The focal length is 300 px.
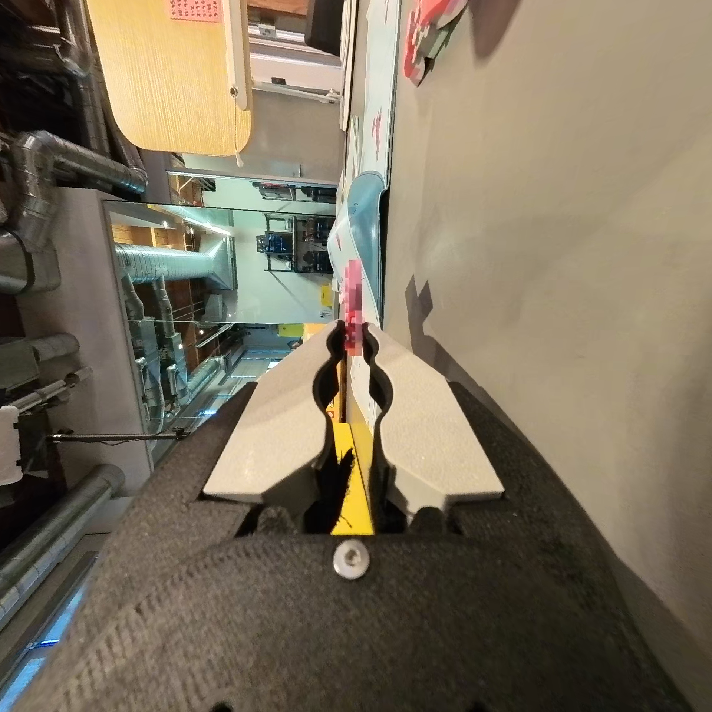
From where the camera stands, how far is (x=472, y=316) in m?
0.105

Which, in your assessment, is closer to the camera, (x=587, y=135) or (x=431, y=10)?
(x=587, y=135)

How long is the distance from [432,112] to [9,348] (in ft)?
9.973

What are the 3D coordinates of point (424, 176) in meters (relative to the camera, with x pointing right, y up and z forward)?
(0.034, 0.089, 0.149)

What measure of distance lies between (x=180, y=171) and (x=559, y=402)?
4549 millimetres

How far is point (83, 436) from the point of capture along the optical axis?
0.842 m

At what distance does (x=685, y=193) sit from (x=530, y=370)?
0.043 m

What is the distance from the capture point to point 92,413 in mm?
2846

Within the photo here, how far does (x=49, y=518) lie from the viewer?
236.1cm

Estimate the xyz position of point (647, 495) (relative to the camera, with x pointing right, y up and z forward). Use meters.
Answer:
(0.049, -0.024, 0.051)

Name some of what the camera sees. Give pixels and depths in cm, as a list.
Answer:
- yellow box [352,481]: 29.5 cm
- open instruction booklet [366,227]: 22.3 cm
- grey table [539,269]: 7.5 cm

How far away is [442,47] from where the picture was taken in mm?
130

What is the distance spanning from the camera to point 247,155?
3719mm

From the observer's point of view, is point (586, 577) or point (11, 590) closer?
point (586, 577)

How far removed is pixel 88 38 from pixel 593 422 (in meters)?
3.949

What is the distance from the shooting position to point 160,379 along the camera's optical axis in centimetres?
415.5

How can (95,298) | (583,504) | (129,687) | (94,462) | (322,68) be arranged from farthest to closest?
(322,68)
(94,462)
(95,298)
(583,504)
(129,687)

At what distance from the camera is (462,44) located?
0.114 meters
